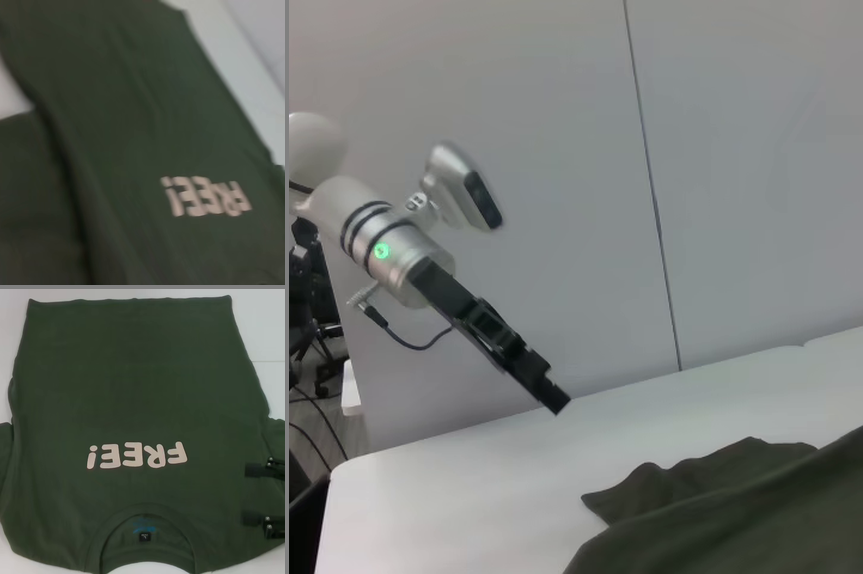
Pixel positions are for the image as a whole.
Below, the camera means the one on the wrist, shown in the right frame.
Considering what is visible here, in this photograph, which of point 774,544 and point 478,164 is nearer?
point 774,544

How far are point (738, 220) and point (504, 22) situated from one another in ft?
1.258

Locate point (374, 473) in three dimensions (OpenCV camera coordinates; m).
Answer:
(-0.215, 0.199, 0.787)

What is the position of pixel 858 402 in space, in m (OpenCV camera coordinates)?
(0.291, 0.119, 0.740)

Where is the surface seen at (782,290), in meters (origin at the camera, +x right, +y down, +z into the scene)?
(0.283, 0.004, 0.987)

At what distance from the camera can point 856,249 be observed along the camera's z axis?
100.3 cm

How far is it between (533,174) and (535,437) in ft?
1.016

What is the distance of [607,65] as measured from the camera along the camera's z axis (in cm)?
86.7

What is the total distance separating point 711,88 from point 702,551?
59.2 centimetres

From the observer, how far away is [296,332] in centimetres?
177.9

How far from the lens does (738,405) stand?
0.789 m

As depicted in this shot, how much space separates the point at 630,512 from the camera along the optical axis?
23.26 inches

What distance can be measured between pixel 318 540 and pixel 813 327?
678mm

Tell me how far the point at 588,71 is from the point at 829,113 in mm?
332

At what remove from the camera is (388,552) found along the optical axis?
0.608 m

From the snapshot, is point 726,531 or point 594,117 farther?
point 594,117

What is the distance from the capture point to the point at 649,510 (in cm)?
58.8

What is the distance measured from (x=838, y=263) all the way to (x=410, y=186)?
1.911 ft

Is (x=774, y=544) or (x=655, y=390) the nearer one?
(x=774, y=544)

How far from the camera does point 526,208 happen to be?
34.59 inches

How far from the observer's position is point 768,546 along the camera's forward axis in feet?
1.647
